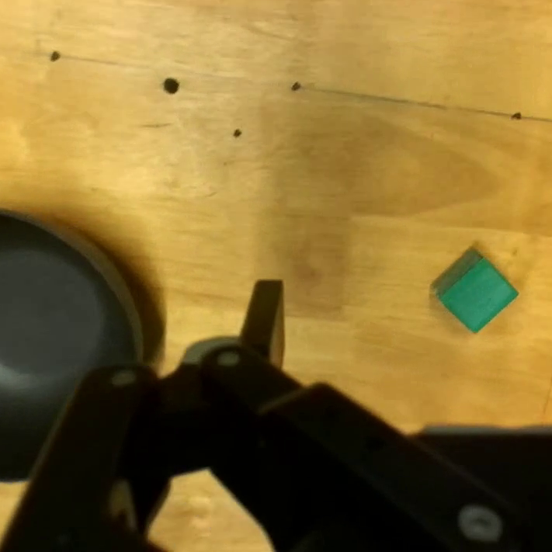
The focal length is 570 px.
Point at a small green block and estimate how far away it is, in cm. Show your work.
Pixel: (476, 293)
Endpoints: (450, 265), (497, 315)
Apparent span = sqrt((497 - 450)^2 + (315 - 265)^2) = 69 px
Actual span: about 4.3 cm
Distance from the camera = focal length * actual span / apparent span = 570 * 4.3 / 69 = 35.5 cm
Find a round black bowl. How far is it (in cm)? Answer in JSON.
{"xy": [32, 310], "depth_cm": 37.7}
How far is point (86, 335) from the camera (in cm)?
38.1
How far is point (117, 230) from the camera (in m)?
0.364
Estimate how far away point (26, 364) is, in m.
0.384
